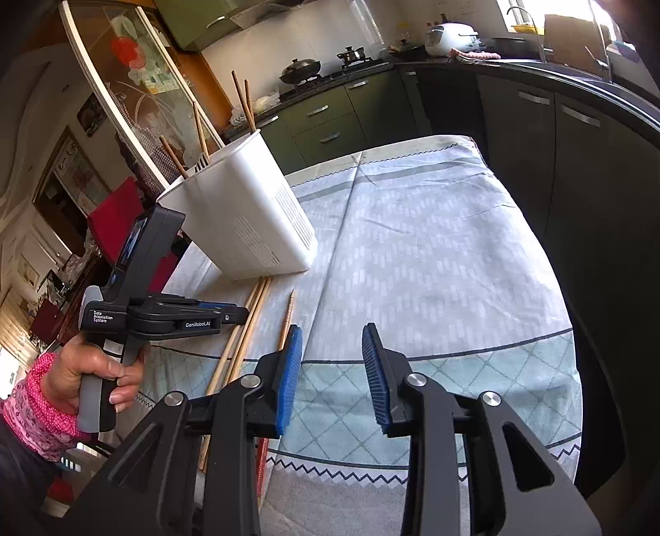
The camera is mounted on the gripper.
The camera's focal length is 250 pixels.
[request] What's the distance to point (343, 268) from the camera position?
[1] 10.6 inches [2] 36.9 inches [3] 5.7 inches [4] 19.7 inches
[reply] 1
[request] Please report the distance between the lens and point (430, 426).
[1] 4.1 inches [2] 1.1 inches [3] 8.0 inches [4] 2.1 inches
[reply] 4
[request] Find the depth of point (444, 236).
[1] 3.3 inches [2] 5.6 inches [3] 1.9 inches [4] 9.6 inches
[reply] 4
[request] What distance separates point (493, 317) from the camera?
[1] 13.8 inches [2] 28.8 inches [3] 6.6 inches [4] 60.0 inches
[reply] 3
[request] Compare point (461, 198) with point (489, 290): which one is closer to the camera?
[1] point (461, 198) [2] point (489, 290)
[reply] 2
[request] Depth reading at point (175, 346)?
[1] 12.0 inches [2] 5.5 inches
[reply] 1
